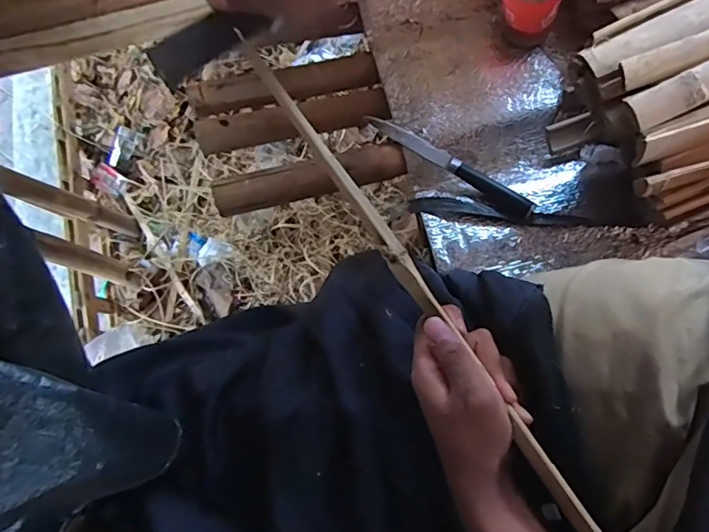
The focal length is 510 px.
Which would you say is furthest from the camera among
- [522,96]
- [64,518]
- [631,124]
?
[522,96]

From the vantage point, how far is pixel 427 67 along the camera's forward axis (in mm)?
623

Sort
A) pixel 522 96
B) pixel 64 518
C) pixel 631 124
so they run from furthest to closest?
pixel 522 96 > pixel 64 518 > pixel 631 124

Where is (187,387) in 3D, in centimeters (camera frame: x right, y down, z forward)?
(-16.5, 12.1, 52.8)

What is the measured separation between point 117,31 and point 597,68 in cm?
53.0

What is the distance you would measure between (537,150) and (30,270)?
52.6 cm

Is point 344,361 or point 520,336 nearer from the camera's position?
point 520,336

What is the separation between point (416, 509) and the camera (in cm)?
40.4

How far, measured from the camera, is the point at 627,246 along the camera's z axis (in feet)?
1.794

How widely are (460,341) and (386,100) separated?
360 millimetres

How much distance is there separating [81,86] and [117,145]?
20.1 cm

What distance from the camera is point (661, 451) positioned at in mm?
341

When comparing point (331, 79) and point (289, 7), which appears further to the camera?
point (331, 79)

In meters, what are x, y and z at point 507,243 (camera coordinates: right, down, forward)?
(0.171, -0.025, 0.556)

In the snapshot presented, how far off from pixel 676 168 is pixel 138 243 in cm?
110.2

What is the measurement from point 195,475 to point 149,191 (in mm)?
849

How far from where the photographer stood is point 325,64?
0.647 m

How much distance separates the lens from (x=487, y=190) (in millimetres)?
571

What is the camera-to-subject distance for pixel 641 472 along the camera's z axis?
352 mm

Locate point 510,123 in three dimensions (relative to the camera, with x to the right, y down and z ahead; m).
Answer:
(0.189, -0.171, 0.599)

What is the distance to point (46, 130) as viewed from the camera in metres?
1.410

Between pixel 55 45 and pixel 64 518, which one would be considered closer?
pixel 64 518

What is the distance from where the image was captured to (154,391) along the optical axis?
522mm
